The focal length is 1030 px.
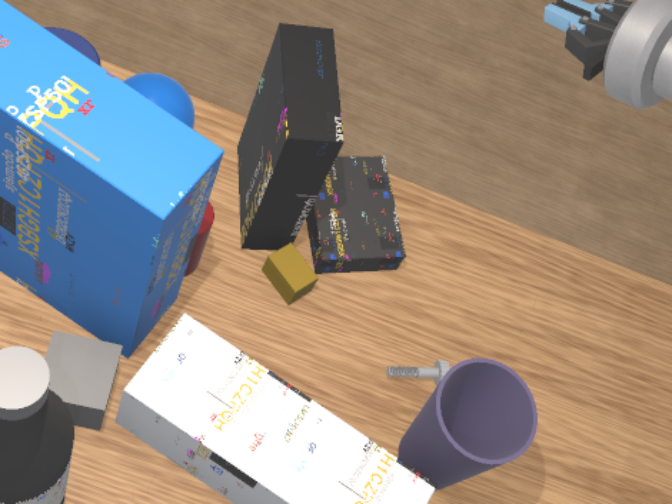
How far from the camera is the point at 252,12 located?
6.887 ft

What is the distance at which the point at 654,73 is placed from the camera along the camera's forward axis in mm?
692

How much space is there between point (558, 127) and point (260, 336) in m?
1.539

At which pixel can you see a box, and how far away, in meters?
(355, 219), 0.805 meters

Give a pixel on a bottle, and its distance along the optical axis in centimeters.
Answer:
(15, 449), 52.3 centimeters

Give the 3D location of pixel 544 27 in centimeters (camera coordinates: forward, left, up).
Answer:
(229.8, -47.5, 51.3)

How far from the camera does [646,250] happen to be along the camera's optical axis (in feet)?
6.866

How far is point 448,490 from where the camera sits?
75.6 centimetres

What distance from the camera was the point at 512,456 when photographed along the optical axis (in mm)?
657

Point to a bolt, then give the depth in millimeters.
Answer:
[421,371], 777 millimeters

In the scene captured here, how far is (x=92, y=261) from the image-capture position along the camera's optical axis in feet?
2.113

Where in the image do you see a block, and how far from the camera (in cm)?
[289, 273], 77.1 cm

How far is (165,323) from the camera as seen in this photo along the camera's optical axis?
0.757 meters

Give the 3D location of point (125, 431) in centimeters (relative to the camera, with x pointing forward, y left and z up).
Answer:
(71.6, 14.3, -12.2)

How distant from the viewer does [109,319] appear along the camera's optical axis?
0.700 metres
